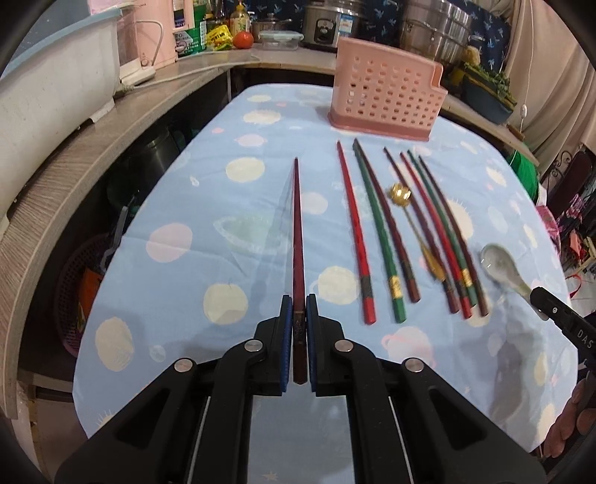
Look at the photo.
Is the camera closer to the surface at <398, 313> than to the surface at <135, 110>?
Yes
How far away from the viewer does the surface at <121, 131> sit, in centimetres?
18.8 centimeters
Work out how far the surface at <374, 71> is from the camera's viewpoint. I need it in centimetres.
24.4 centimeters
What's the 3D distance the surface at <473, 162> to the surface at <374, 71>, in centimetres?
26.1 centimeters
